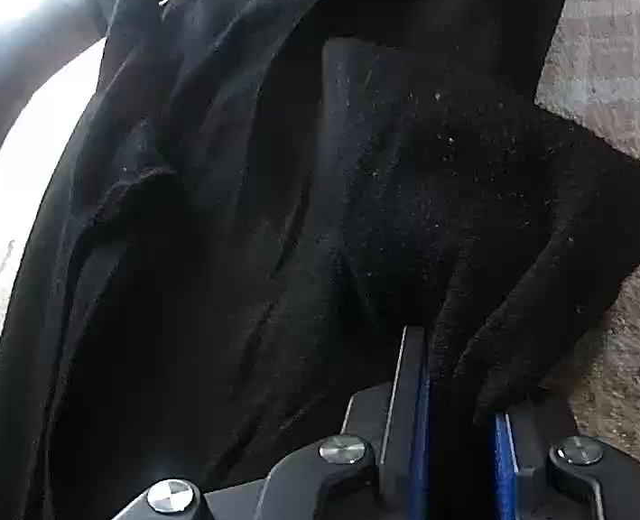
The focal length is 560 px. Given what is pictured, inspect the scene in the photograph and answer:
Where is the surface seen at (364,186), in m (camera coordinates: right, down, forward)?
(0.011, -0.019, 0.143)

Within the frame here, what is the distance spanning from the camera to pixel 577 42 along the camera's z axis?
154 mm

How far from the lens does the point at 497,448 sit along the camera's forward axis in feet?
0.274

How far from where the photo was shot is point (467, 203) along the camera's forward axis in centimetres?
12.2

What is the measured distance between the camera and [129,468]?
18.1 centimetres

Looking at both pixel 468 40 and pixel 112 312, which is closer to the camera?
pixel 468 40

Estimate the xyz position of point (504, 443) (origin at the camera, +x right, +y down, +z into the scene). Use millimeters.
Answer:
(28, 31, 83)

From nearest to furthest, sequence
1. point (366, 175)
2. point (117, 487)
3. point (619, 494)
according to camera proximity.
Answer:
point (619, 494) < point (366, 175) < point (117, 487)

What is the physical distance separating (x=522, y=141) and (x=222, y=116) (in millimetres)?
148

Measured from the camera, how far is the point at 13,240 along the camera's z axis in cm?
39.8

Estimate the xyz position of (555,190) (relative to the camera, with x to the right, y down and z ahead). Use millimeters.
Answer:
(51, -15, 111)

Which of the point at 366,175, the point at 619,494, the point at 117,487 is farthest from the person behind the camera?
the point at 117,487

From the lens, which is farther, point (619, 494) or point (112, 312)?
point (112, 312)

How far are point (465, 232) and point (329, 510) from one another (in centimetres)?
7.0

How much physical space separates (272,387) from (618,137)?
120mm

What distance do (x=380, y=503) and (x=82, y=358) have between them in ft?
0.492

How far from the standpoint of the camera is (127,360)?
194 mm

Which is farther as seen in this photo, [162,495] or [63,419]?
[63,419]

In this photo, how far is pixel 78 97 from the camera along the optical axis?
0.444 meters

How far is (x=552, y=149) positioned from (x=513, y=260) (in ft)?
0.089

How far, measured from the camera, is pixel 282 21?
23.4 centimetres

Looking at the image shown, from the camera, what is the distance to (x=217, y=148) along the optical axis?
222 millimetres
